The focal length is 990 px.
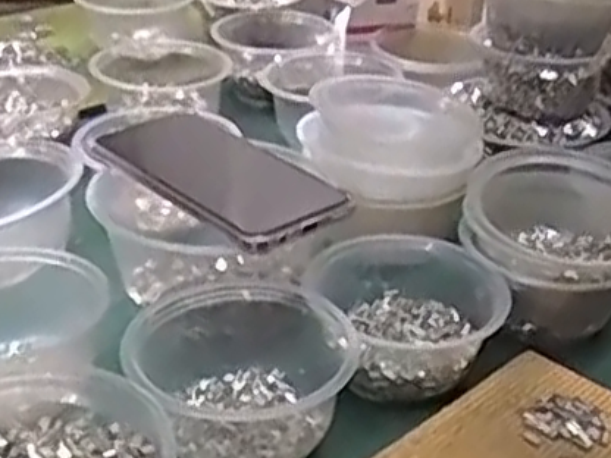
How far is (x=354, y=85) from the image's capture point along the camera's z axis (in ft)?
2.251

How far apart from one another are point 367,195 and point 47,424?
0.248 metres

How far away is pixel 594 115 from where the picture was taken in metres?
0.772

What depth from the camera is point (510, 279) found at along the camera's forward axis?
0.562 m

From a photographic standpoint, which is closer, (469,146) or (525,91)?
(469,146)

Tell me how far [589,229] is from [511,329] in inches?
3.51

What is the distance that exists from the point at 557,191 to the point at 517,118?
0.463ft

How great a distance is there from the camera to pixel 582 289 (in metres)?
0.562

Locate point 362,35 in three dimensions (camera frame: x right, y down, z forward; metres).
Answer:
(0.052, -0.178, 0.921)

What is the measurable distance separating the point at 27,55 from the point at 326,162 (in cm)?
41.3

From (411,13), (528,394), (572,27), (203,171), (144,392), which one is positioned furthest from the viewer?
(411,13)

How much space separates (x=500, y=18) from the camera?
74.4 cm

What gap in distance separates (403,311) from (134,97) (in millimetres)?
358

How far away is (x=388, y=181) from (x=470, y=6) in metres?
0.425

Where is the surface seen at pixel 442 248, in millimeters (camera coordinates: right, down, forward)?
(82, 12, 589)

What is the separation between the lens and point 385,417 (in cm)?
54.4

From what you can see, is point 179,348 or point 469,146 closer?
point 179,348

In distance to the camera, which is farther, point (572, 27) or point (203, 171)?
point (572, 27)

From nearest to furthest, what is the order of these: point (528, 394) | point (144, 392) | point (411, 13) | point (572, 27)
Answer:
point (144, 392) < point (528, 394) < point (572, 27) < point (411, 13)

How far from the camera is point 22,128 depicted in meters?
0.785

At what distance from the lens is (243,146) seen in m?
0.609

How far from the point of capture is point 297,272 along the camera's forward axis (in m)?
0.612

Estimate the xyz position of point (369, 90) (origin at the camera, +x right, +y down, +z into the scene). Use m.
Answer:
(0.044, -0.095, 0.688)
